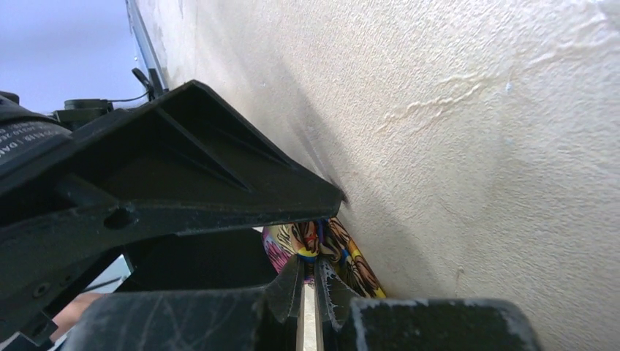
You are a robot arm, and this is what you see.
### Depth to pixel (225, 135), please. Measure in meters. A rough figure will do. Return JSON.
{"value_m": 0.14}

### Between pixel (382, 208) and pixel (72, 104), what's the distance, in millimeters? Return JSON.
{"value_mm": 483}

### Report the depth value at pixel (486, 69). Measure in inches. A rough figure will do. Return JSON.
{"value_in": 3}

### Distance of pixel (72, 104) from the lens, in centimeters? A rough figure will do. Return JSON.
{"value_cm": 43}

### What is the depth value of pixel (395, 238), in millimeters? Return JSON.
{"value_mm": 115}

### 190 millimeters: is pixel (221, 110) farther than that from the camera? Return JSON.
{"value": false}

